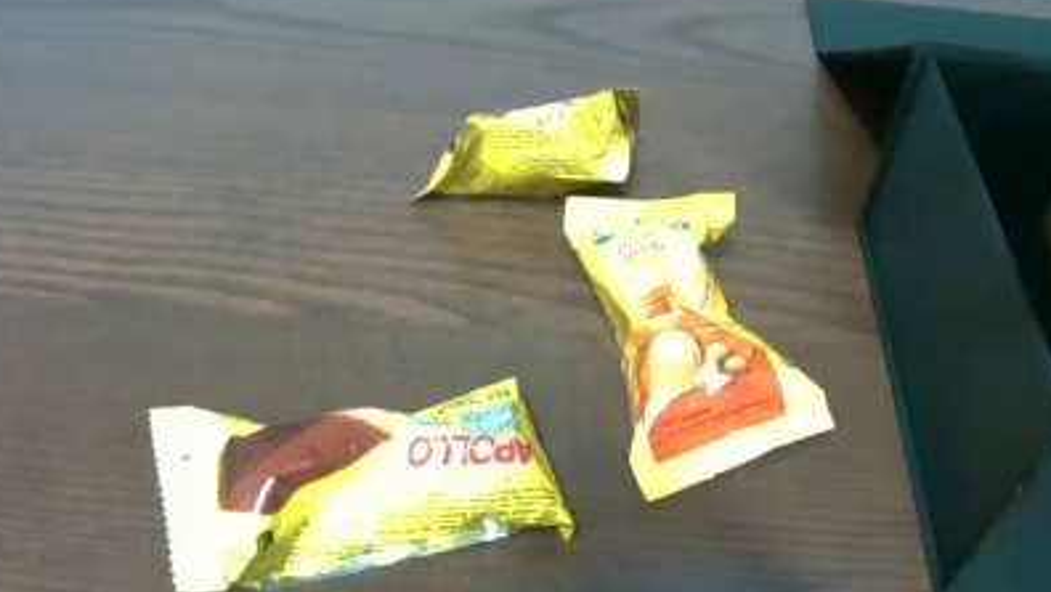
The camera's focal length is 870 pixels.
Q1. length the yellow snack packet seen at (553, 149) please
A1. roughly 8.6 cm

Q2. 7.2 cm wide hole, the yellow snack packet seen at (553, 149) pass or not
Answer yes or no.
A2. yes

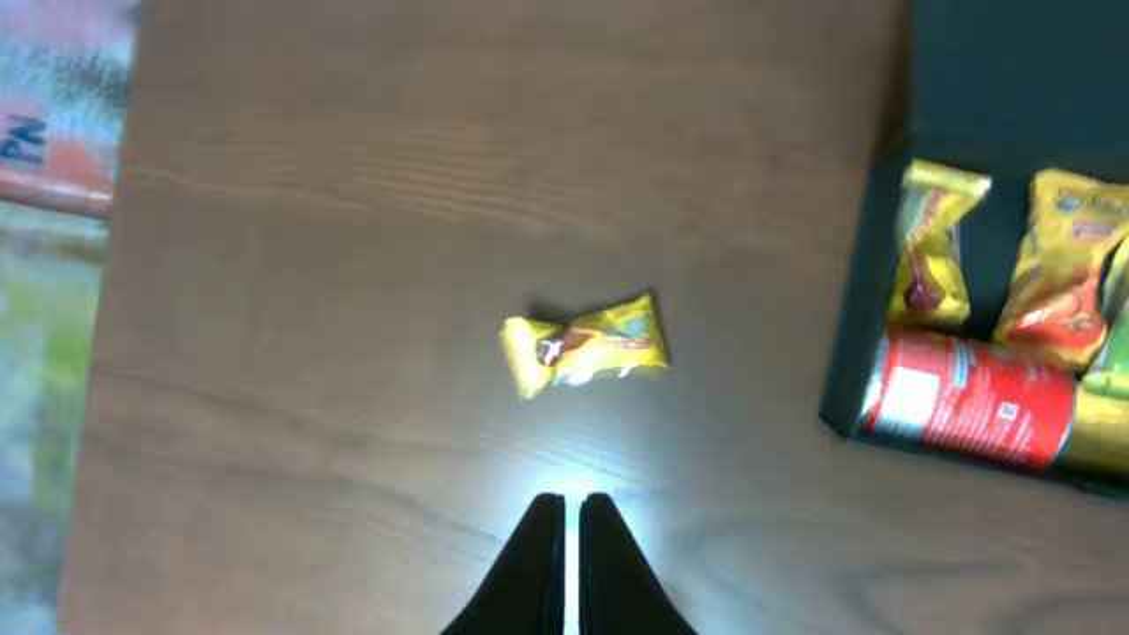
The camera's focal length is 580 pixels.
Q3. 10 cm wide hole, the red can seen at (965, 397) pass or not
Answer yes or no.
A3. yes

